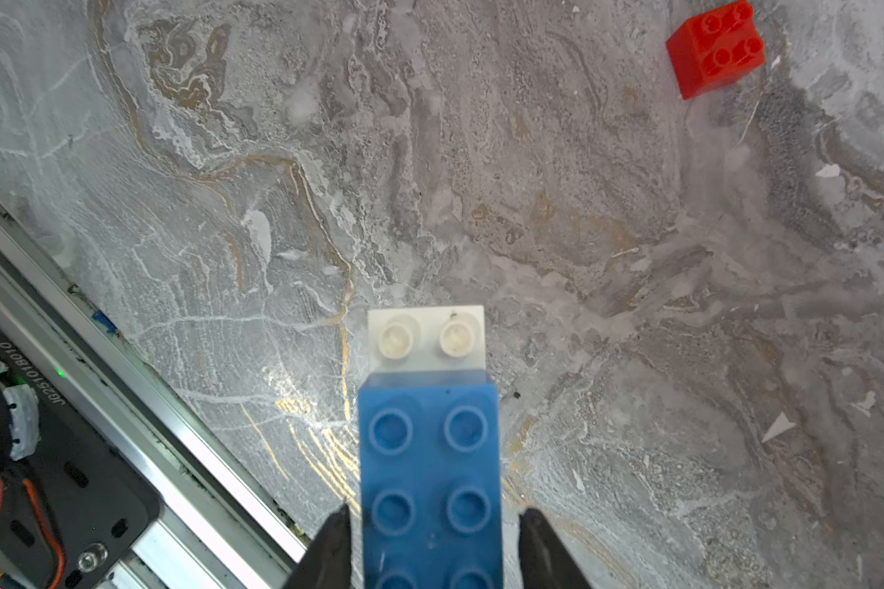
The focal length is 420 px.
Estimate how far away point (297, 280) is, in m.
0.229
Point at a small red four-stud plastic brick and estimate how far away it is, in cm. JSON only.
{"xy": [715, 46], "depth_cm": 21.2}
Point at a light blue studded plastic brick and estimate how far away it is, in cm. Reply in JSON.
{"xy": [426, 415], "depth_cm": 8.7}
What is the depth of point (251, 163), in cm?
23.0
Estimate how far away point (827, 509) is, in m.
0.231
